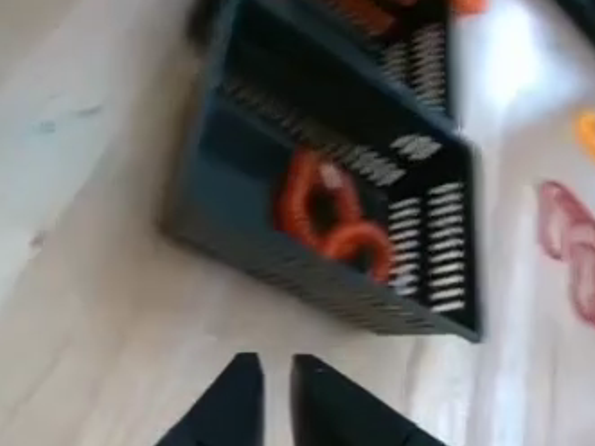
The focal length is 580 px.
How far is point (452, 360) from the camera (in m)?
0.321
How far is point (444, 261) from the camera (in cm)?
28.1
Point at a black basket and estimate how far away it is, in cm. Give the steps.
Pixel: (293, 94)
Opposite edges: (204, 107), (474, 237)
Size in the image = sqrt((474 - 204)^2 + (237 - 107)^2) = 300 px
Actual size ≈ 14.4 cm
Depth = focal length * actual size / size in the image = 580 * 14.4 / 300 = 27.8 cm
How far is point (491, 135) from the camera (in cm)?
42.6
